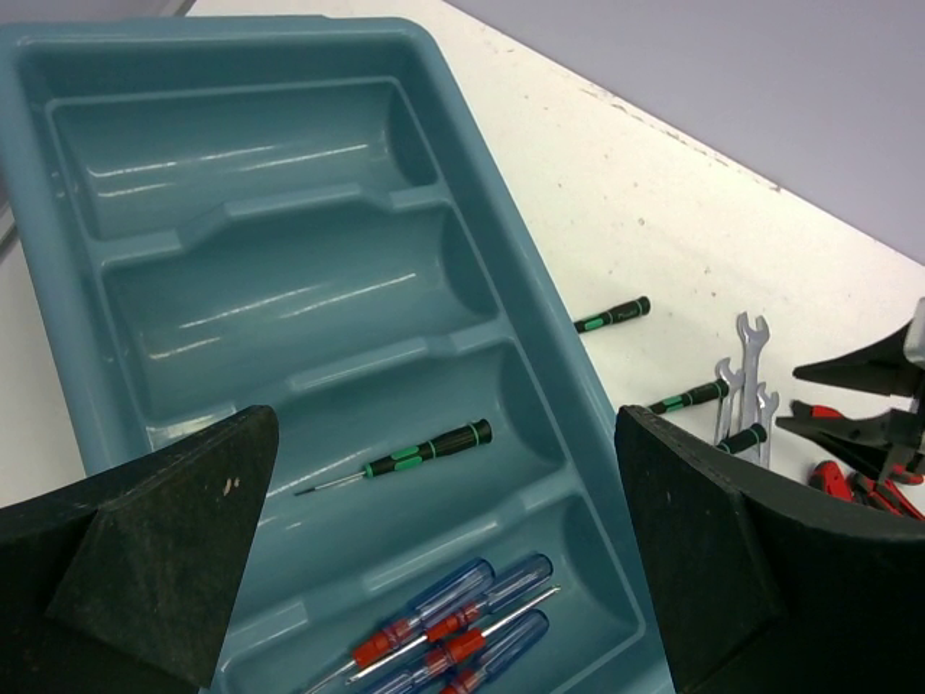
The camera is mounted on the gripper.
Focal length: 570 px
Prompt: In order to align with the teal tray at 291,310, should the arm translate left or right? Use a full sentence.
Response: With the gripper as reference, the teal tray at 291,310 sits to the left.

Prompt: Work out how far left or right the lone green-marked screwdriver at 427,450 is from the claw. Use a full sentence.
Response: The left-right offset of the lone green-marked screwdriver at 427,450 with respect to the end effector is 2.2 centimeters to the left.

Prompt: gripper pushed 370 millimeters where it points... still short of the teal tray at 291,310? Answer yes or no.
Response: No

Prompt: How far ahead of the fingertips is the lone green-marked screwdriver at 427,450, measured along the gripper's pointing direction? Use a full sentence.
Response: Counting only the direction the gripper points, the lone green-marked screwdriver at 427,450 is ahead of the jaw tips by 12.4 centimeters.

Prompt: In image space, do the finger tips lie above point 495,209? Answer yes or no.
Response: No.

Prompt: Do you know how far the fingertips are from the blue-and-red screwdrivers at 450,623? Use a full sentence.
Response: The blue-and-red screwdrivers at 450,623 is located 27.4 centimeters from the end effector's fingertips.

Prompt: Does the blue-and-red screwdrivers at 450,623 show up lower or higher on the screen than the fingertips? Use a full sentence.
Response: In the photo, the blue-and-red screwdrivers at 450,623 appears lower than the fingertips.

